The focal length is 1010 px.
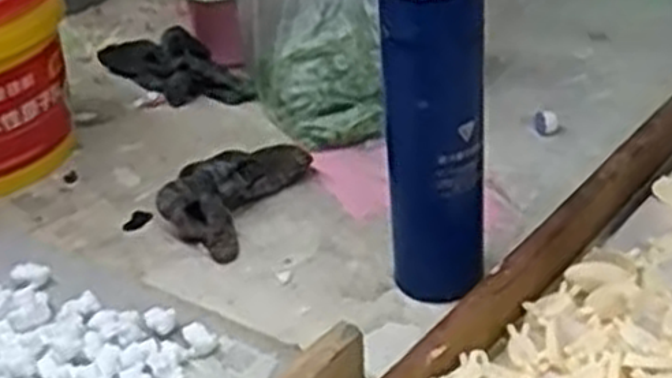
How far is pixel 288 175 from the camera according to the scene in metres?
0.833

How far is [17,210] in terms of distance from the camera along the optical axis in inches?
32.72

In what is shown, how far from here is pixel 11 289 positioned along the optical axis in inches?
27.64

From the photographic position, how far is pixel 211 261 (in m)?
0.752

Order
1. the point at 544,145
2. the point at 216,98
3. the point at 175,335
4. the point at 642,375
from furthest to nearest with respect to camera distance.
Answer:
the point at 216,98, the point at 544,145, the point at 175,335, the point at 642,375

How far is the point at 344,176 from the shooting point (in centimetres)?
85.3

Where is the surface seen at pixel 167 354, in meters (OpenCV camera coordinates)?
(-0.107, 0.105, 0.642)

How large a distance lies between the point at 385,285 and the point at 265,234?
119 millimetres

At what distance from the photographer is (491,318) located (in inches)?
24.69

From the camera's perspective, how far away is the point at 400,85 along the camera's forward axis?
61.6 cm

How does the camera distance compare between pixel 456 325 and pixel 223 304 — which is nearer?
pixel 456 325

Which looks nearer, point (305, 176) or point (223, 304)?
point (223, 304)

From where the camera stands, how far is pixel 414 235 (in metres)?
0.673

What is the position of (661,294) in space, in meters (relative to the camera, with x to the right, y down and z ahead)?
(0.215, 0.069, 0.652)

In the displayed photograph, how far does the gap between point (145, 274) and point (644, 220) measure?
37.3 cm

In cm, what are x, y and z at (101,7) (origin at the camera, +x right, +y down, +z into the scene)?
(-27.1, -21.1, 118.8)

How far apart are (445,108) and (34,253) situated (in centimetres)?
33.8

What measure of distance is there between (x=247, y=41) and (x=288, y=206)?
0.217 meters

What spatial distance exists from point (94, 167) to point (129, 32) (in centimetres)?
31.2

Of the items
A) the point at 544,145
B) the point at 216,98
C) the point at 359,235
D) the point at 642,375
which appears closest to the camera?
the point at 642,375

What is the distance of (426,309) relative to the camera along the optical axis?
707mm

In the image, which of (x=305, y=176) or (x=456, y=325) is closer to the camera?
(x=456, y=325)

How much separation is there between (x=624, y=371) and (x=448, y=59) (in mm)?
214
